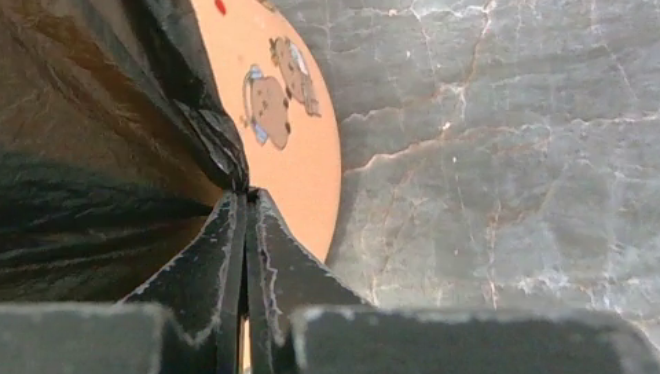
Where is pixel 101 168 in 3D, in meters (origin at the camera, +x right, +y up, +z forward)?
(-0.054, 0.004, 0.135)

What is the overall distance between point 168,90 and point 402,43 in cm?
15.1

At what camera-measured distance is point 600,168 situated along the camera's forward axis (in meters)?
0.229

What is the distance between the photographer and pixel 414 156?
10.16 inches

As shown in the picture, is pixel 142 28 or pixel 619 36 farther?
pixel 619 36

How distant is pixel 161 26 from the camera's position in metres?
0.135

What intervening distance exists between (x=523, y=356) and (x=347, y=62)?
25.0cm

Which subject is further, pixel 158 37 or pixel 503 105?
pixel 503 105

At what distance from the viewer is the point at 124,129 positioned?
139 mm

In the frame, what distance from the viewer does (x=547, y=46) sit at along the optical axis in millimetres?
241

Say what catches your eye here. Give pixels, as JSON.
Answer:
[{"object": "bin wall", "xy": [286, 118]}]

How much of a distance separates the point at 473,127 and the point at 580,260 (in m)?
0.063

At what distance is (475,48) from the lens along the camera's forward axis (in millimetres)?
252

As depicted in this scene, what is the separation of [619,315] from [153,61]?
0.181 meters

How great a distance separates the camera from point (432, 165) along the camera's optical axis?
254mm

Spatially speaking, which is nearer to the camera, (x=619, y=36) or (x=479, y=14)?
(x=619, y=36)

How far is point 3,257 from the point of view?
0.410ft

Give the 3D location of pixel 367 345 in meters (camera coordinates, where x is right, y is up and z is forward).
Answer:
(0.002, -0.009, 0.034)
